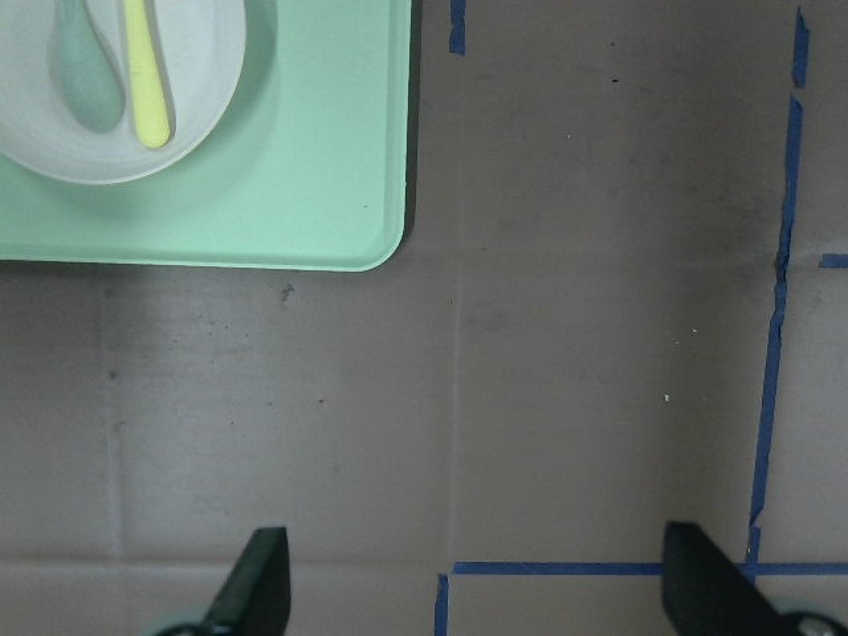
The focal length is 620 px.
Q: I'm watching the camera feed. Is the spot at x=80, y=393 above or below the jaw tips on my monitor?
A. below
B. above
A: B. above
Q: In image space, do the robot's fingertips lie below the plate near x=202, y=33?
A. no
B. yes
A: B. yes
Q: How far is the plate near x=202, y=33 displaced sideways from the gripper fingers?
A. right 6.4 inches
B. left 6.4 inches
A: B. left 6.4 inches
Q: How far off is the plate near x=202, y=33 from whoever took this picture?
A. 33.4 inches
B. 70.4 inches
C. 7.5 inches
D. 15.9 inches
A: D. 15.9 inches
